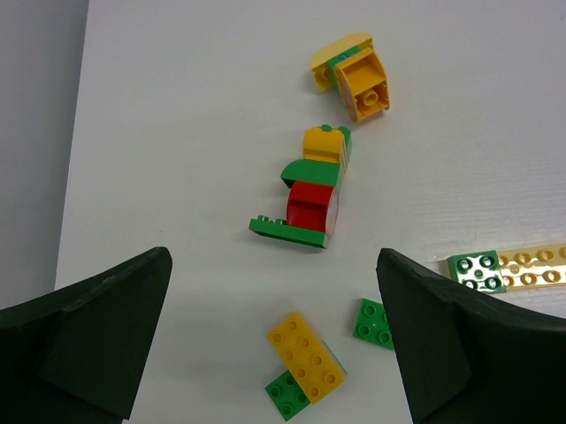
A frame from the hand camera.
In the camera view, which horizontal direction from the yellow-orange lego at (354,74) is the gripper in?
left
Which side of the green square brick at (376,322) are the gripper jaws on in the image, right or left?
left
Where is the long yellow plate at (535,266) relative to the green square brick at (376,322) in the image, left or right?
right
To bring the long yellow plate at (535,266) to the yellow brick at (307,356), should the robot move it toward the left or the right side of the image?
left
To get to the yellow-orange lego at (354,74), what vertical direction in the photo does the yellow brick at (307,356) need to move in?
up
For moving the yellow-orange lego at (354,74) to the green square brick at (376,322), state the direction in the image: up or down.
down
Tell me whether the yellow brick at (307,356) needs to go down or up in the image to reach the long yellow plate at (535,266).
up
